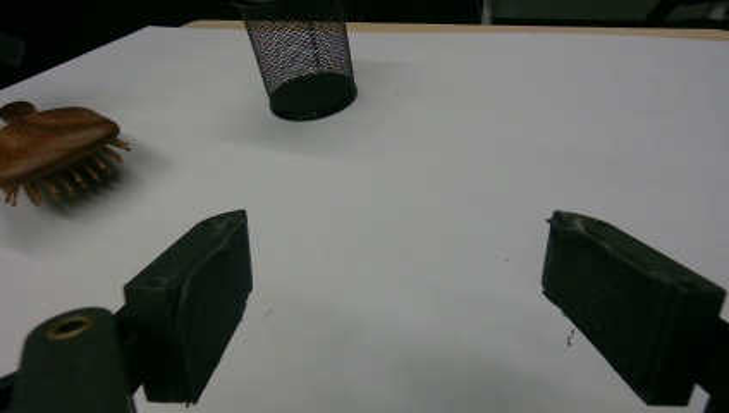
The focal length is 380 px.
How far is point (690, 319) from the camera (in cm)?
6.3
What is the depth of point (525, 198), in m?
0.221
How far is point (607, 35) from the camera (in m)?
0.372
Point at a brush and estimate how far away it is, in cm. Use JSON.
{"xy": [52, 147], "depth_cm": 24.4}
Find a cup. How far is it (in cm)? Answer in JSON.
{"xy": [301, 59], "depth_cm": 29.0}
